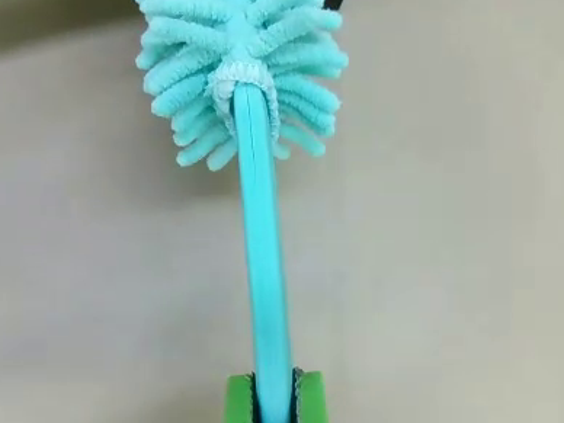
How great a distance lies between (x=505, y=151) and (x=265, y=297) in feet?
0.845

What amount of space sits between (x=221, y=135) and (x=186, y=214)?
0.121 meters

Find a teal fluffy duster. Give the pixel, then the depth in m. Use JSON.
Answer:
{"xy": [236, 23], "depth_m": 0.159}

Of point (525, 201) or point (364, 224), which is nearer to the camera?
point (364, 224)

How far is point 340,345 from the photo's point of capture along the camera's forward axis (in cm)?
29.1

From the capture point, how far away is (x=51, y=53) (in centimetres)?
29.1

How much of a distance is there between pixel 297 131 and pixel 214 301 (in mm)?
130

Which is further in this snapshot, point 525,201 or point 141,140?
point 525,201

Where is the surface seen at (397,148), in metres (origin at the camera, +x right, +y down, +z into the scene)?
(0.071, -0.039, 0.319)

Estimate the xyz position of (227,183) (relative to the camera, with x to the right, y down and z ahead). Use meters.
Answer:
(-0.030, -0.016, 0.295)

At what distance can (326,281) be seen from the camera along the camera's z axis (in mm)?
296

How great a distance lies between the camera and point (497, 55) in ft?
1.142

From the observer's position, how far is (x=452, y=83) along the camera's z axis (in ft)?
1.101

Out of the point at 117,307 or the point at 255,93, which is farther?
the point at 117,307

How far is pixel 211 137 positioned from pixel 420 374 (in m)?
0.202

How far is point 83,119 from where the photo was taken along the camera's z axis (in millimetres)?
287

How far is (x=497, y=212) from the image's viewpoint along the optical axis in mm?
324

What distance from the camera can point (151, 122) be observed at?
29.4 centimetres
